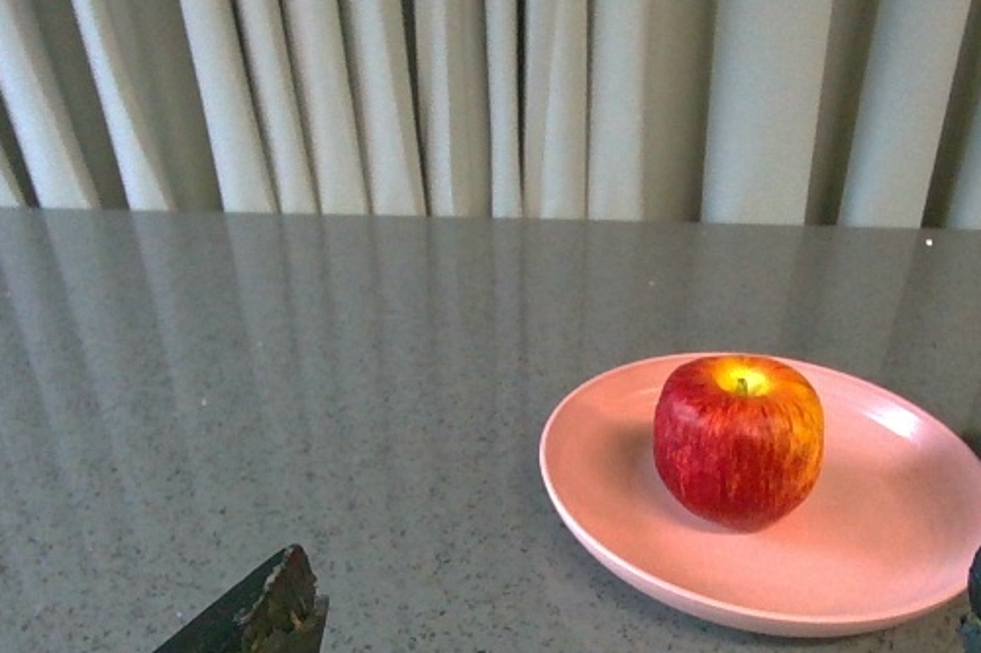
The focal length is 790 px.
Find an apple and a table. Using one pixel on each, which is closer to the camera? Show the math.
Apple: at (740, 444), depth ≈ 30.0 cm
Table: at (322, 499), depth ≈ 36.0 cm
Depths: 30.0 < 36.0
Answer: apple
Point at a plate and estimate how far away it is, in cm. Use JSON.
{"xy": [891, 518], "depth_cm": 34.0}
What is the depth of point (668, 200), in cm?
73.8
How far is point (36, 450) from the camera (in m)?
0.390
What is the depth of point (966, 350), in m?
0.509
